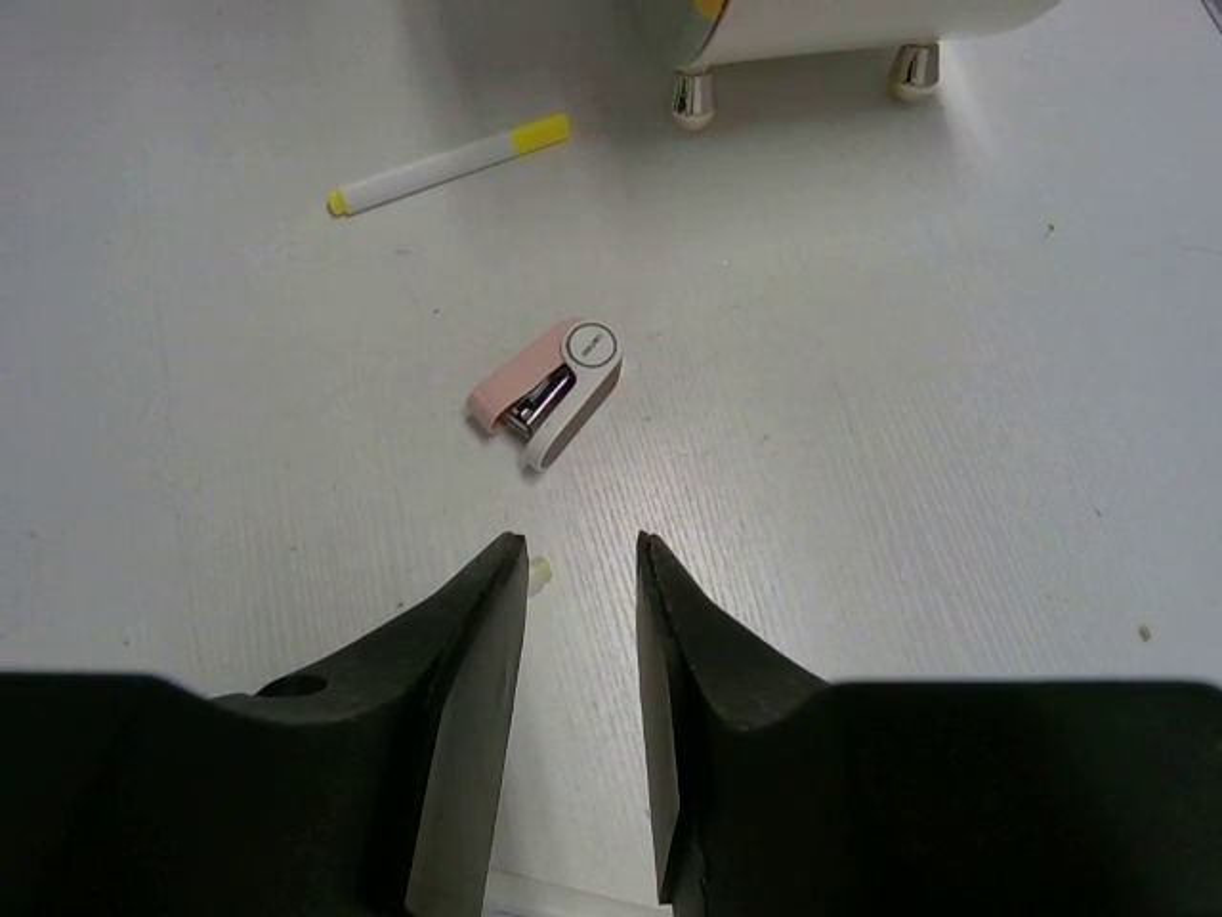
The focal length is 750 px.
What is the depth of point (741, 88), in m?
0.398
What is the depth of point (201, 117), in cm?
36.2
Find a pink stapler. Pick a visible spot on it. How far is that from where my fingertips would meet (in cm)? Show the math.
Where the fingertips would meet: at (579, 553), depth ~ 14.9 cm
Pink stapler: at (545, 392), depth ~ 31.2 cm
Forward = object depth - fingertip depth = 31.2 - 14.9 = 16.3 cm
Right of the fingertips ~ -2.1 cm
Down from the fingertips ~ -4.9 cm
Straight-line distance = sqrt(forward**2 + right**2 + down**2) = sqrt(16.3**2 + (-2.1)**2 + (-4.9)**2) = 17.1 cm
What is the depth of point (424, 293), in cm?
34.5
